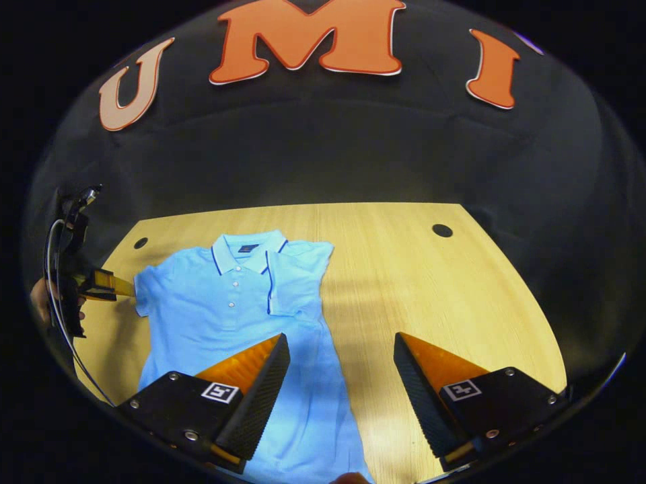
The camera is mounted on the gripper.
which nearer the surface at (330, 197) or the surface at (507, 343): the surface at (507, 343)
range to the surface at (188, 359): 215mm
additional distance the surface at (329, 191) beyond the surface at (315, 313): 242mm
